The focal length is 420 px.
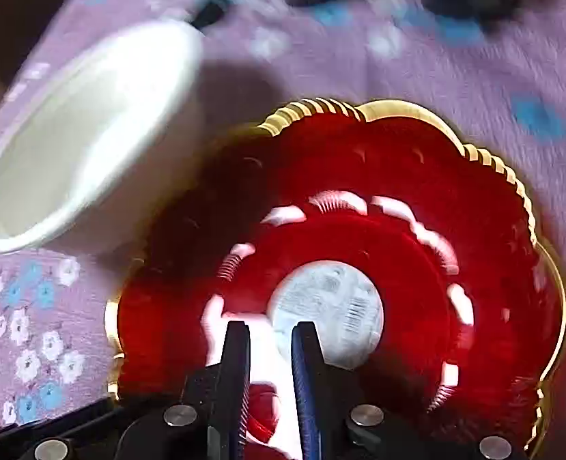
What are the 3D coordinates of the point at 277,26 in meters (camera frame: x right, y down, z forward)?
(-0.002, -0.122, 0.231)

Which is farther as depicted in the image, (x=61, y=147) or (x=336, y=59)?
(x=61, y=147)

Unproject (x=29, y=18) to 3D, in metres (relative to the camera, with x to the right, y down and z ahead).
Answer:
(-0.815, -0.691, 1.052)

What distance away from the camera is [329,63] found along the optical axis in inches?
7.92

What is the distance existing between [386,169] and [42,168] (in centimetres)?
20.6

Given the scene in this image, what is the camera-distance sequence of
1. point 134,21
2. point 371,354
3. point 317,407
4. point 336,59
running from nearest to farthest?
point 317,407 < point 371,354 < point 336,59 < point 134,21

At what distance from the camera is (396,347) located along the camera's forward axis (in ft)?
0.445

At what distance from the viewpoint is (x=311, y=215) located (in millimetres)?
162

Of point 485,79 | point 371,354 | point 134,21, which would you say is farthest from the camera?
point 134,21

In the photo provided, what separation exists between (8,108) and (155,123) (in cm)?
33.8

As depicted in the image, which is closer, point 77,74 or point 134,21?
point 77,74

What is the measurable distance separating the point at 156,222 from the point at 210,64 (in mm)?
125

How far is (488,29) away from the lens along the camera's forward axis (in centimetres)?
16.7

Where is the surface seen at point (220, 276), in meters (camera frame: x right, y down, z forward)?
(-0.025, 0.019, 0.168)

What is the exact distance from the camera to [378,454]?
71 mm

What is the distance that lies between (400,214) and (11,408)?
24.8 centimetres

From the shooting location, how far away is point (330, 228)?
0.158 meters

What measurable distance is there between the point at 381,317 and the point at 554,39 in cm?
15.0

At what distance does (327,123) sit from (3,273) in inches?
10.12

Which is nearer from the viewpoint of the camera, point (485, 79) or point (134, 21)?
point (485, 79)

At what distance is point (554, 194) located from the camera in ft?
0.425

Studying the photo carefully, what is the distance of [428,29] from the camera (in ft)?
0.602

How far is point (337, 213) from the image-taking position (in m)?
0.157
